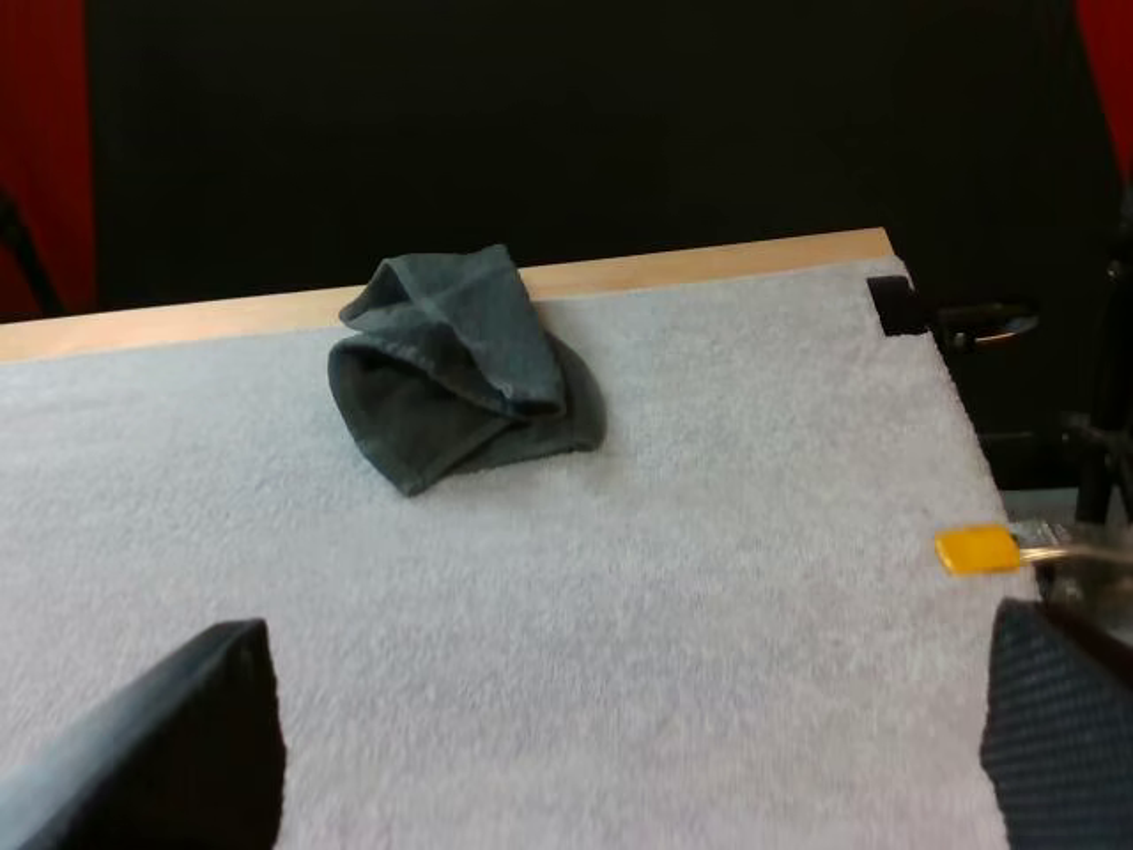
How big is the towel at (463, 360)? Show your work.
Physical size ≈ 13.6 cm
Edges: (333, 394), (554, 338)
Size in the image = √((554 − 333)² + (394 − 338)²) = 228 px
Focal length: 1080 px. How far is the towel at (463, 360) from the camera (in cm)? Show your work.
Distance from the camera = focal length × physical size / size in the image = 1080 × 13.6 / 228 = 64.4 cm
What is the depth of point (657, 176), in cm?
117.0
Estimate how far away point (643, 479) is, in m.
0.587
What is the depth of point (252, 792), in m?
0.098
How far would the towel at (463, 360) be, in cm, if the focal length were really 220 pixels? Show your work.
Distance from the camera = focal length × physical size / size in the image = 220 × 13.6 / 228 = 13.1 cm
